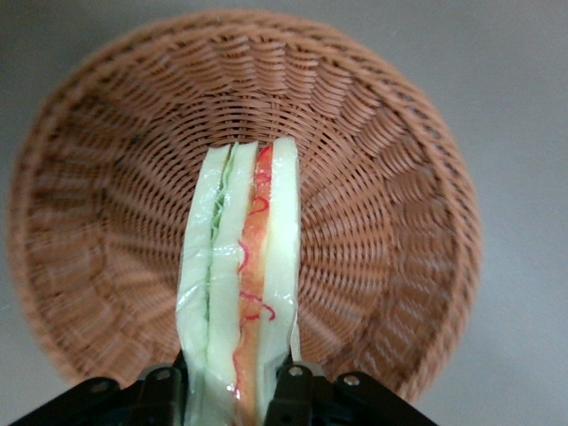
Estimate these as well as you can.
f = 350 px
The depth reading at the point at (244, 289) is 5.2 inches.
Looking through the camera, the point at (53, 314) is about 9.1 inches away.
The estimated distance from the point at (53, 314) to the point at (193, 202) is 6.3 inches.
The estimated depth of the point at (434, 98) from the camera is 9.4 inches.
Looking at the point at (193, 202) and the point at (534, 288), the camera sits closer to the point at (193, 202).
